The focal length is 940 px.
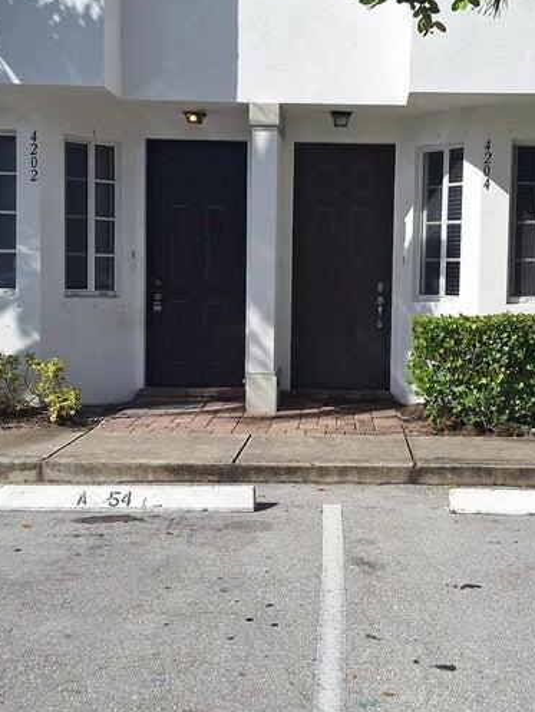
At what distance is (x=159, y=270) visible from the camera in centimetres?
1012

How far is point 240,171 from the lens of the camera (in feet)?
32.9

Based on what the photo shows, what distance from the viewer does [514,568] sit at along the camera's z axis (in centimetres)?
518

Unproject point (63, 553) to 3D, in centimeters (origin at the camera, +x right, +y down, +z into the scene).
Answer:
(-116, 113, 554)

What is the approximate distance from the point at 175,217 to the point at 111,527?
4787mm

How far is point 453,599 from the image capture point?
4722 mm

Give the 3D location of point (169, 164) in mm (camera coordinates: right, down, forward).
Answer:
(-1029, -2047, 10053)

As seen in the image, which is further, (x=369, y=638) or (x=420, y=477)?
(x=420, y=477)

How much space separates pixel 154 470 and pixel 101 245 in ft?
11.9

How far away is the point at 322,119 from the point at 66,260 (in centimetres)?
299

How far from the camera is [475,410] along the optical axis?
811 centimetres

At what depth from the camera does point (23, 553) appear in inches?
218

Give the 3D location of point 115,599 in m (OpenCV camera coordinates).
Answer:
(-0.75, 1.21, 4.80)

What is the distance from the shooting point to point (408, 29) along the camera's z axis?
8.68 meters

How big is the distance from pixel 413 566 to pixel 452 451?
7.41 ft

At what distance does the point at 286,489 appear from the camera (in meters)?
6.88

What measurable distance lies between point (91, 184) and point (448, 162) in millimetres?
3637

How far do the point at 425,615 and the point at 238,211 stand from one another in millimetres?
6267

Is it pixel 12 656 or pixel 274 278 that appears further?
pixel 274 278

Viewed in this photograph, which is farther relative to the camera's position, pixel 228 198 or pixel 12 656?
pixel 228 198

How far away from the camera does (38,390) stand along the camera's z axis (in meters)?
8.78

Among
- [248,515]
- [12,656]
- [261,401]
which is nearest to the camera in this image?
[12,656]

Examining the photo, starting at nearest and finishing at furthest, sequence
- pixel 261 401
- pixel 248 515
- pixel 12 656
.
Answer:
pixel 12 656 → pixel 248 515 → pixel 261 401
